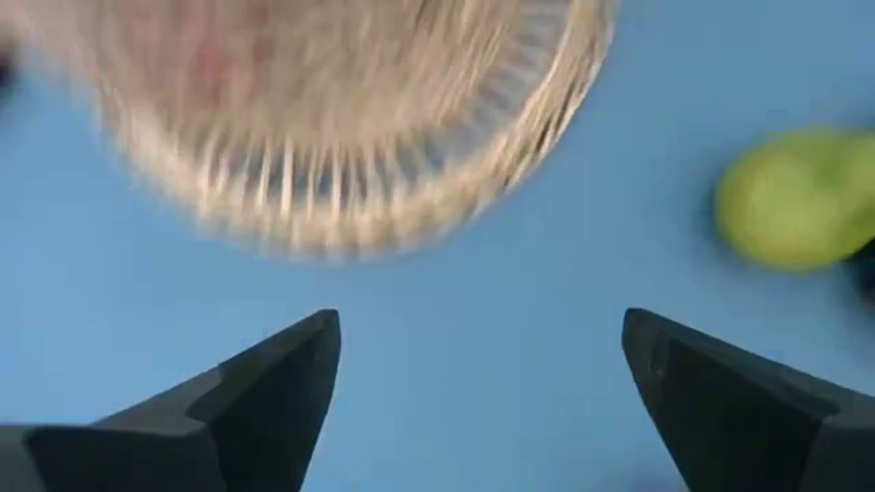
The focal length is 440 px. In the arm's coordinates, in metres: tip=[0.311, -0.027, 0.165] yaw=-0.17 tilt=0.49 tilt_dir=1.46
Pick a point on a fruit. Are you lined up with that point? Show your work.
Fruit: pixel (797, 189)
Going straight down, the gripper lands at: (467, 318)
Error right in the picture: about 0.163 m
Error up in the picture: about 0.062 m
Picture right, in the arm's axes = (cos(yaw), sin(yaw)) = (cos(-0.17), sin(-0.17)) = (0.986, -0.169)
Picture up, in the arm's axes = (-sin(yaw), cos(yaw)) = (0.169, 0.986)
Move = error right * picture right + error up * picture up = 0.163 * (0.986, -0.169) + 0.062 * (0.169, 0.986) = (0.171, 0.034) m
Goal = tip + move = (0.311, -0.027) + (0.171, 0.034) = (0.482, 0.007) m
Distance to move = sqrt(0.171^2 + 0.034^2) = 0.174 m
Lined up (within 0.02 m)? 0.174 >= 0.02, so no
